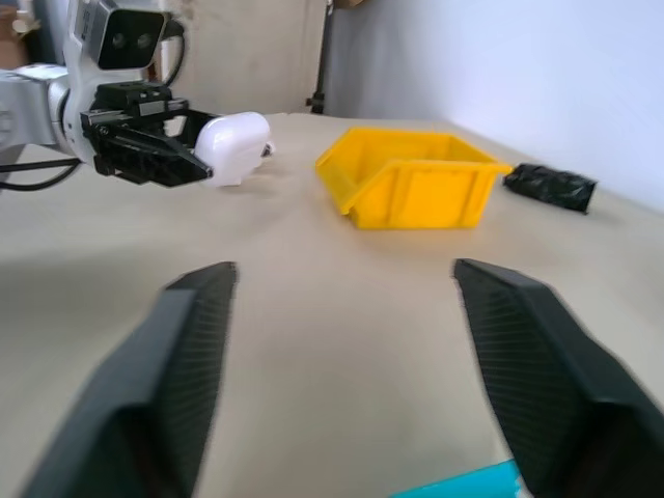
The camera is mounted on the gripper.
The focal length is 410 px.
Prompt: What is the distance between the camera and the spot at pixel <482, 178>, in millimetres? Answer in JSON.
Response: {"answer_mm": 439}

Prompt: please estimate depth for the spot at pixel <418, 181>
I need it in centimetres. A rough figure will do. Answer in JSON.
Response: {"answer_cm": 42}

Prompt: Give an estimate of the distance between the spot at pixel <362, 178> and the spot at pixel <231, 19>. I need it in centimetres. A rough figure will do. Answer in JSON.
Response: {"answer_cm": 77}

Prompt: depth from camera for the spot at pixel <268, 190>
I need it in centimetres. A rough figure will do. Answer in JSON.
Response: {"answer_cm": 50}

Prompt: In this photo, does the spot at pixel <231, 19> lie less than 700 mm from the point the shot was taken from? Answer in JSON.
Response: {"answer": false}

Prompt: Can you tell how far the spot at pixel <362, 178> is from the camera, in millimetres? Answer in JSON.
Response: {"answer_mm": 524}

